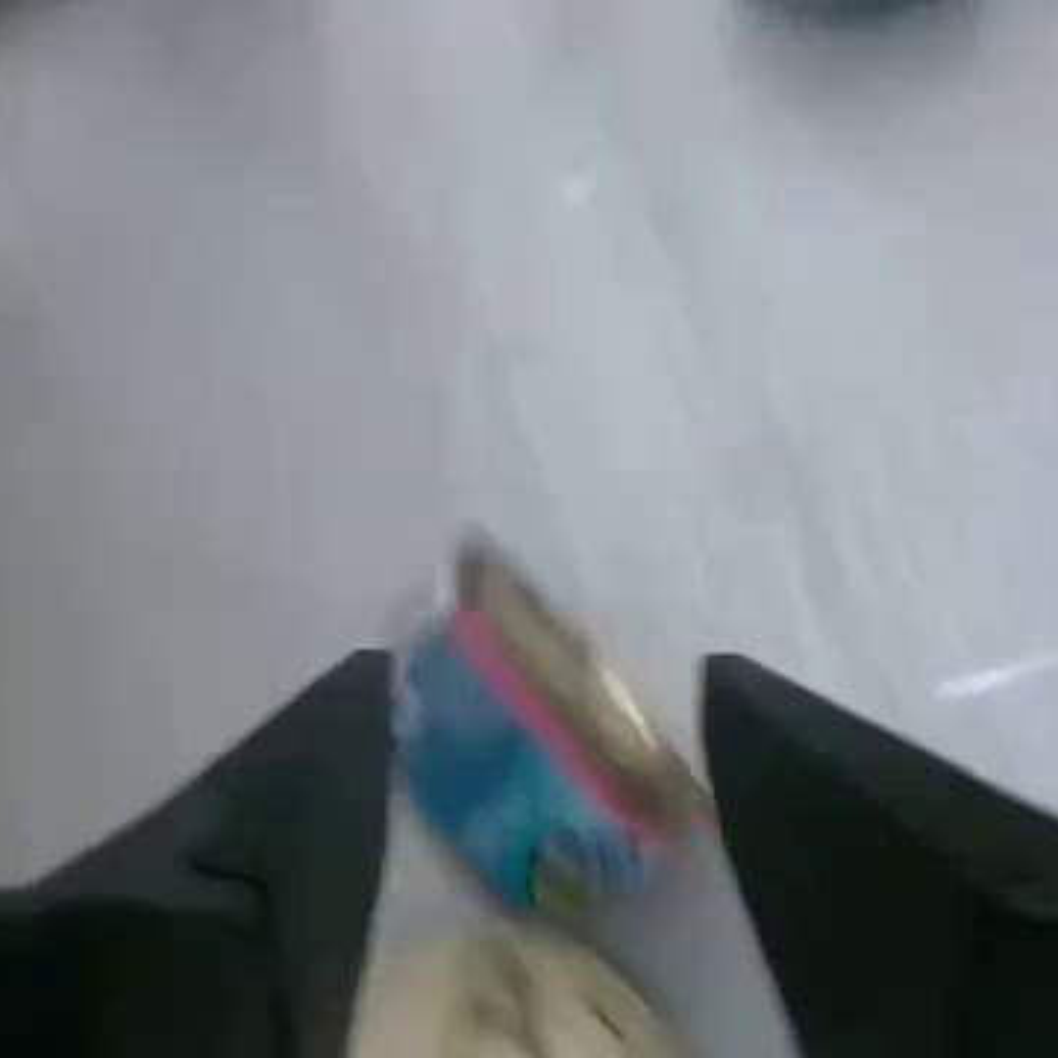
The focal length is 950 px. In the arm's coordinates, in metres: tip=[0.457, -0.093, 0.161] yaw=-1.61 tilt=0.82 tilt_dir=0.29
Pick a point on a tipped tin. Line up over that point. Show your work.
Tipped tin: at (527, 733)
Going straight down, the gripper lands at: (664, 797)
Gap right in the image ≈ -0.023 m
Gap up in the image ≈ 0.011 m
Image right, in the arm's axes = (cos(yaw), sin(yaw)) = (cos(-1.61), sin(-1.61)) = (-0.039, -0.999)
Image up, in the arm's axes = (-sin(yaw), cos(yaw)) = (0.999, -0.039)
Move = gap right × image right + gap up × image up = -0.023 × (-0.039, -0.999) + 0.011 × (0.999, -0.039) = (0.012, 0.023) m
Target = tip + move = (0.457, -0.093) + (0.012, 0.023) = (0.469, -0.070) m
Distance to move = √(0.012² + 0.023²) = 0.026 m
Lined up to begin with (within 0.02 m)? 0.026 ≥ 0.02, so no
